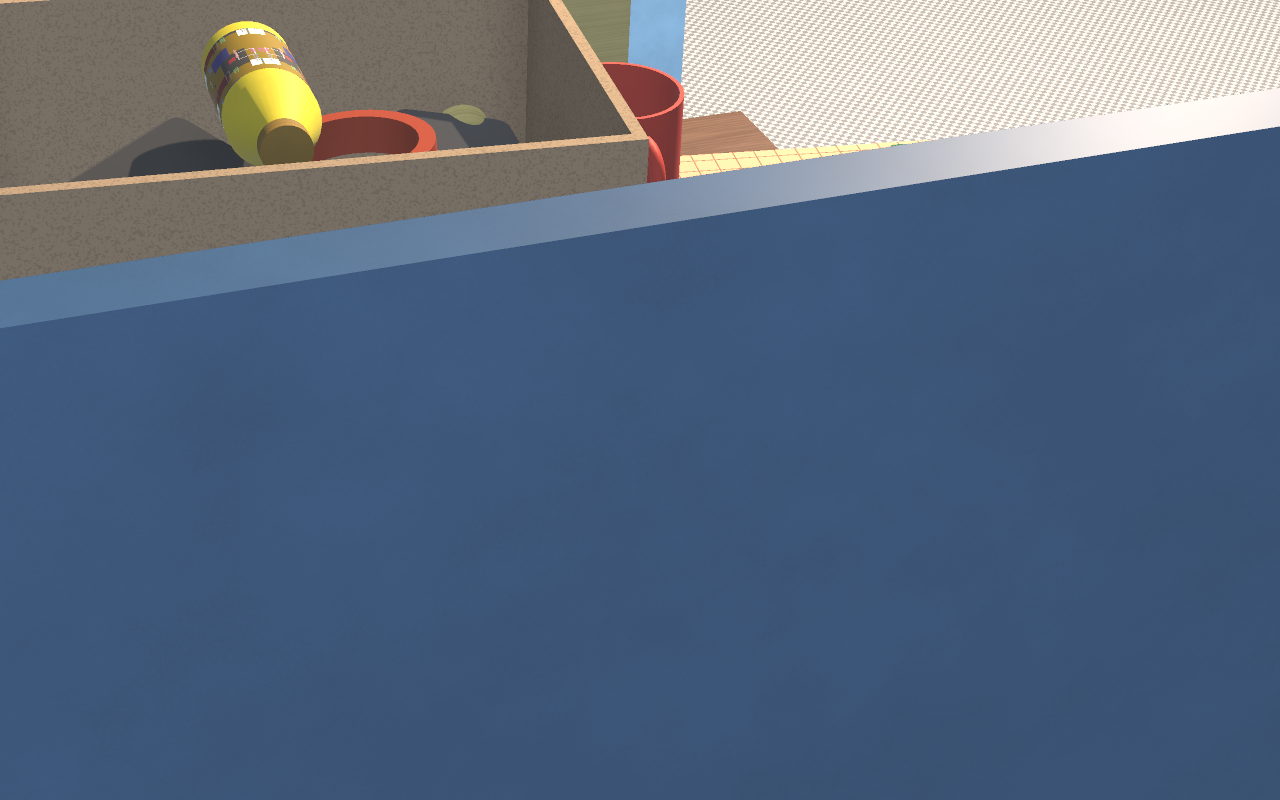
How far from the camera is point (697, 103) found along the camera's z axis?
3437 mm

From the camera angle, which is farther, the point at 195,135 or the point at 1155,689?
the point at 195,135

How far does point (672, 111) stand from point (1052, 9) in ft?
7.95

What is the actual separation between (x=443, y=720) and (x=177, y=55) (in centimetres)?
94.4

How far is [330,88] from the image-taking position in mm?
1494

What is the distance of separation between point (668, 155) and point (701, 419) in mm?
979

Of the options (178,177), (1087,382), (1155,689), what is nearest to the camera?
(1087,382)

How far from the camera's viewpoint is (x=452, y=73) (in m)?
1.51

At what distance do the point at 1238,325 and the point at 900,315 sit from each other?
111 mm

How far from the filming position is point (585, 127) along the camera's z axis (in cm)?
139.2

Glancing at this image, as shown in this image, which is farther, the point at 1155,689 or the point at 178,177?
the point at 178,177

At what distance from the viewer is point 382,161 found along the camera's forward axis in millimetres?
1250

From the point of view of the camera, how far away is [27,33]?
1.42m

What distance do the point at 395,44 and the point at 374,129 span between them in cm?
11.9

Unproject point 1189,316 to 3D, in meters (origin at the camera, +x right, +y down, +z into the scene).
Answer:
(0.149, -0.023, 0.620)

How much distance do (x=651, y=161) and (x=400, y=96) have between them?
0.17 meters

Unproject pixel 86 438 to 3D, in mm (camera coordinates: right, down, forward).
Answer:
(-122, 9, 505)

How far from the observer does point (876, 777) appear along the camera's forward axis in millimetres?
670

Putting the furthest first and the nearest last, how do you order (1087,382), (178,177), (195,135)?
1. (195,135)
2. (178,177)
3. (1087,382)

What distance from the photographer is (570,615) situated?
0.59 m

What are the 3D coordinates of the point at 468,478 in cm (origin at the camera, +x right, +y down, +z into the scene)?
(-4.1, 1.9, 55.3)

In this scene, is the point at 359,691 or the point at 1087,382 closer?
the point at 359,691

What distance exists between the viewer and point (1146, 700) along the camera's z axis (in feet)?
2.30
